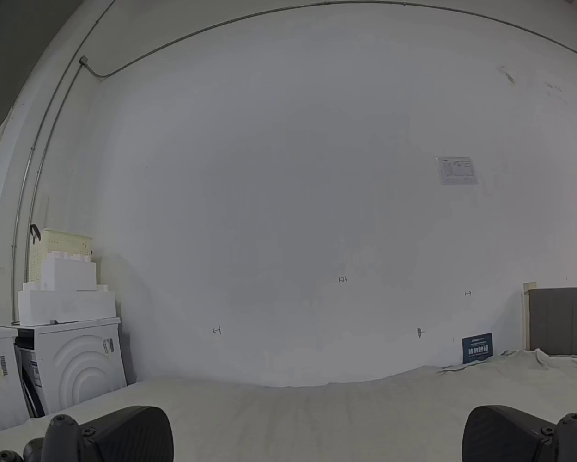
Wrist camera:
(1) Estimate the distance from the camera to point (172, 333).
Solution: ~1.27m.
(2) Quick one: depth of point (406, 218)?
Solution: ~1.17m.
(3) From where this photo was taken, how far away is point (173, 280)?
Solution: ~1.33m.
(4) I need the actual distance from point (203, 204) to point (298, 51), not the on-screen one.
Solution: ~1.20m.
(5) How far away does point (152, 250) sit from the point where this was shot?
Solution: ~1.40m.
